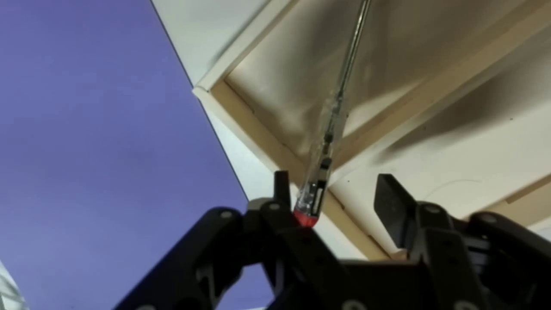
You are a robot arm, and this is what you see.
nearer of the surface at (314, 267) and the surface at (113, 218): the surface at (314, 267)
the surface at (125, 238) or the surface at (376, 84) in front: the surface at (376, 84)
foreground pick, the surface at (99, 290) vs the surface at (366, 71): the surface at (366, 71)
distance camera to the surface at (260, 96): 0.190 m
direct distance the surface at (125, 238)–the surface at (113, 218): 0.021 m
